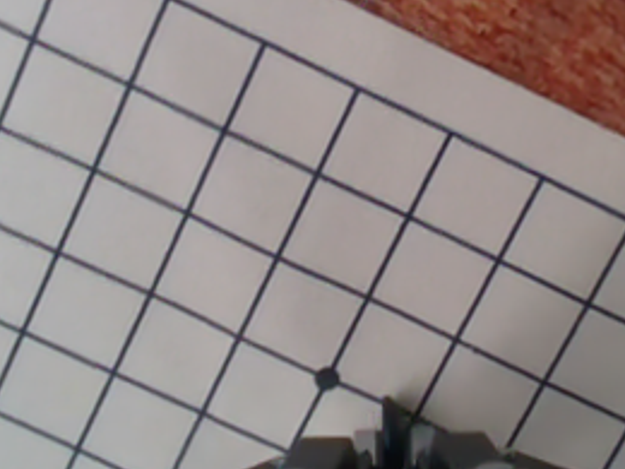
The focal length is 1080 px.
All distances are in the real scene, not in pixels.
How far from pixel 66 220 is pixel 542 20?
12.1 cm

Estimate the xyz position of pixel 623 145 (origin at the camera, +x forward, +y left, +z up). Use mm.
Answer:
(243, -71, 20)

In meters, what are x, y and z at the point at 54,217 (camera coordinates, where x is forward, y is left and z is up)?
(0.264, 0.061, 0.004)

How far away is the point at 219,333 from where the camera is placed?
0.878 feet

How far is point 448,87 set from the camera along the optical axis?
0.244 metres

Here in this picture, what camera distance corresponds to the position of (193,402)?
0.899ft

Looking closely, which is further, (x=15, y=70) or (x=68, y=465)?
(x=68, y=465)

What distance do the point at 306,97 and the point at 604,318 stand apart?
8.8cm

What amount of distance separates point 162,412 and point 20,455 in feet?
0.125

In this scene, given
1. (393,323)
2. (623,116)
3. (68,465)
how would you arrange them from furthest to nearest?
(68,465) → (393,323) → (623,116)

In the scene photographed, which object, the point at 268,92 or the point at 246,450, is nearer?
the point at 268,92

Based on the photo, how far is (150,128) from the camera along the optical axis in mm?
254

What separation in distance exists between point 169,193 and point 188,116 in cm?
1.9

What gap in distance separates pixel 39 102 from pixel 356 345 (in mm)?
94

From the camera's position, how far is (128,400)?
0.905 feet

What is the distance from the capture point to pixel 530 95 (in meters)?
0.242

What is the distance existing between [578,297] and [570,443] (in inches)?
1.49

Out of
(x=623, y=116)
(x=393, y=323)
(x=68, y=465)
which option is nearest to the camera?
(x=623, y=116)

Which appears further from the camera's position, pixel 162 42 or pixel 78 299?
pixel 78 299

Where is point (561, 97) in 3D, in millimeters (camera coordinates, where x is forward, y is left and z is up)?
(241, -56, 31)

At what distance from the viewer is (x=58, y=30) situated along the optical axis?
9.85 inches

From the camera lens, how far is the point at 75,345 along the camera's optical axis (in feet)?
0.896

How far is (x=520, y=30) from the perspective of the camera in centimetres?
23.8
